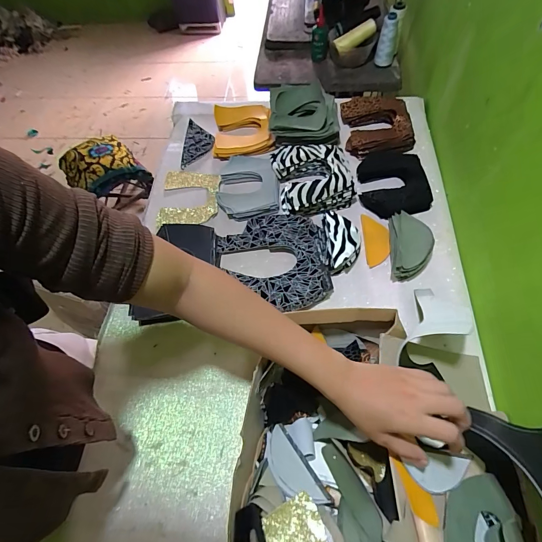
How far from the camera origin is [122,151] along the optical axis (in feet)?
4.349

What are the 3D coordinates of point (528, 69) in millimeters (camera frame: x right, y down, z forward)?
(328, -256, 414)

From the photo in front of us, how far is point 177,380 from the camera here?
0.499m

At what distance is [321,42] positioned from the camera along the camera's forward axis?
0.886 m

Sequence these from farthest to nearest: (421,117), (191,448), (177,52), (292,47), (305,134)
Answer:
(177,52) → (292,47) → (421,117) → (305,134) → (191,448)

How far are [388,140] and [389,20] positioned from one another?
332 mm

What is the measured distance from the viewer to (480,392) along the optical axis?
1.468 feet

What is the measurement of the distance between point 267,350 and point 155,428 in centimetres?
25.0

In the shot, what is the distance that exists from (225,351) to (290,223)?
25.4 centimetres

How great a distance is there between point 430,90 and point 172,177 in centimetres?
61.9

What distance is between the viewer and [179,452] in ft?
1.479

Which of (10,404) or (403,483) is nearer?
(10,404)

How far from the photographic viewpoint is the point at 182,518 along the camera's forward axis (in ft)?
1.350

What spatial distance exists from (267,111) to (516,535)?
0.825m

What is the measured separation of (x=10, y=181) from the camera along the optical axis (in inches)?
8.23

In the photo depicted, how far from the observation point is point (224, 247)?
603mm

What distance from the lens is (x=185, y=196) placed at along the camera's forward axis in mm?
693

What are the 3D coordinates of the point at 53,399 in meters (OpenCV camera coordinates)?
(-0.198, 0.117, 0.297)

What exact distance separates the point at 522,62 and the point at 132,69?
7.972 ft

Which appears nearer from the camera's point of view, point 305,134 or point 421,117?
point 305,134

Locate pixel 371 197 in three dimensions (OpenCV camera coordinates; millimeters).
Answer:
(192, -139, 620)

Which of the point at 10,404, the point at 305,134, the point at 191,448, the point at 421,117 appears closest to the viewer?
the point at 10,404

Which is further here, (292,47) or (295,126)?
(292,47)
